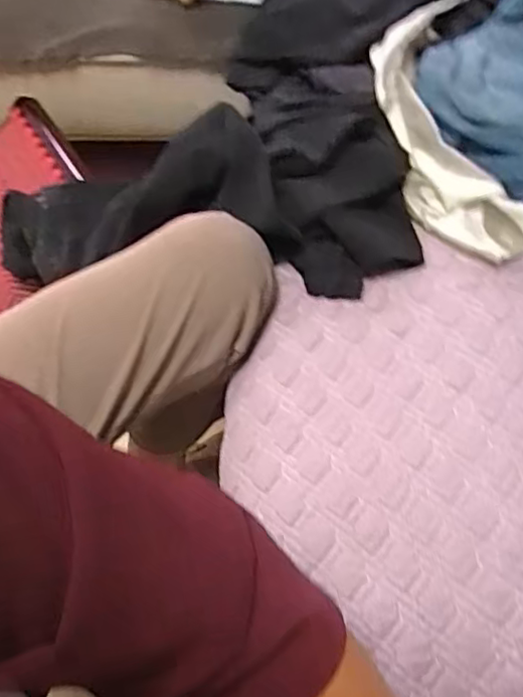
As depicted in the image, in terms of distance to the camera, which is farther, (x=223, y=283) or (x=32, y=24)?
(x=32, y=24)

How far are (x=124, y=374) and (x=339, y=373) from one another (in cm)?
19.0

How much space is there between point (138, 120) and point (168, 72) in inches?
3.76

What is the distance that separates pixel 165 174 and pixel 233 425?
249mm

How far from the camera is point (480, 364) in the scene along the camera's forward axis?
504 mm

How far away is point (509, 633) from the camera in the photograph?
39.2 cm

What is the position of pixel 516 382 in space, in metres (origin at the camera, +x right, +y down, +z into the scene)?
(0.215, 0.031, 0.489)

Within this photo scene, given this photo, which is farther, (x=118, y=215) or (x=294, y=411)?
(x=118, y=215)

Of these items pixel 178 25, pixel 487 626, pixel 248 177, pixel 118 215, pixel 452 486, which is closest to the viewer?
pixel 487 626

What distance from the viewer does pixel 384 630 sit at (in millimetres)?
420

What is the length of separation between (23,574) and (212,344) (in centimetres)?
38.1

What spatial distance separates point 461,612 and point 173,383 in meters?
0.32

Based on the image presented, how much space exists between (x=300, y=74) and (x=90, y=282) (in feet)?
1.23

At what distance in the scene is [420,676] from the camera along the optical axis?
396 millimetres

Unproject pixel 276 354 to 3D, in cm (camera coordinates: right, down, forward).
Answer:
(1.6, 1.0, 57.7)

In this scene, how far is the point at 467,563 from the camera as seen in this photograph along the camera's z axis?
423 mm

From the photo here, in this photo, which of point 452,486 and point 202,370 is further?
point 202,370

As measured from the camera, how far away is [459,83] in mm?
578

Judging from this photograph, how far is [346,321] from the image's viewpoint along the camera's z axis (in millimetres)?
571

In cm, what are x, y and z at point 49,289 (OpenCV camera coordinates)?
(-17.6, -4.3, 55.9)

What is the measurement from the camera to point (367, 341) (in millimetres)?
550

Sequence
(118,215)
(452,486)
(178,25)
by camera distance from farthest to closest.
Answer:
1. (178,25)
2. (118,215)
3. (452,486)

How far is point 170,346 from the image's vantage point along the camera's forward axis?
561mm
